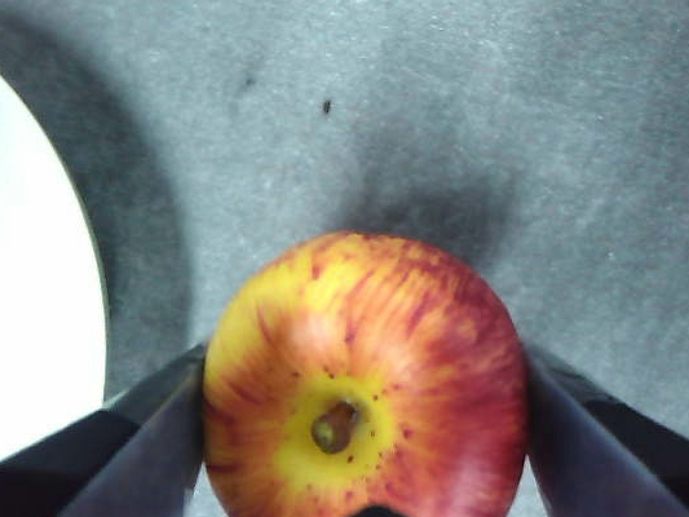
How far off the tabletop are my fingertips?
around 0.035 m
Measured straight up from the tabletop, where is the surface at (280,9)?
around 0.000 m
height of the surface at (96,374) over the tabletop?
around 0.019 m
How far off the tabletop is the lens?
around 0.168 m
